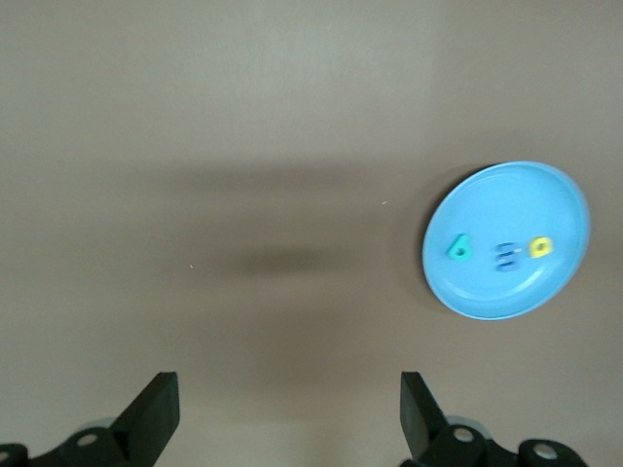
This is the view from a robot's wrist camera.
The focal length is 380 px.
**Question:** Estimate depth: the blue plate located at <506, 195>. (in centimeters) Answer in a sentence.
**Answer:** Measured from the camera, the blue plate located at <506, 195> is 43.5 cm away.

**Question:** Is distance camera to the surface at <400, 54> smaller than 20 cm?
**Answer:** No

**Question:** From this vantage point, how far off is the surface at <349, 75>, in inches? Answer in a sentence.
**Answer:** The surface at <349, 75> has a depth from the camera of 15.2 in.

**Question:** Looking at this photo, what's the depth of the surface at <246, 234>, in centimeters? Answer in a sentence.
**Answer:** The depth of the surface at <246, 234> is 43.3 cm.

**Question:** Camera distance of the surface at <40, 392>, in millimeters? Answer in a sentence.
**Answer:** The surface at <40, 392> lies at roughly 479 mm from the camera.

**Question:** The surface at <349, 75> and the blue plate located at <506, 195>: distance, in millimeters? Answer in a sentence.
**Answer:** The straight-line distance between the surface at <349, 75> and the blue plate located at <506, 195> is 226 mm.

